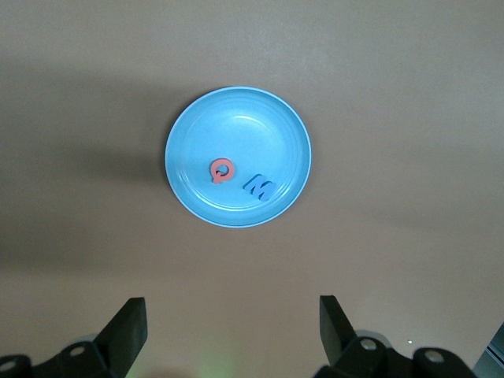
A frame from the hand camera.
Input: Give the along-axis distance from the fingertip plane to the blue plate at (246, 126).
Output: 26.7 centimetres more.
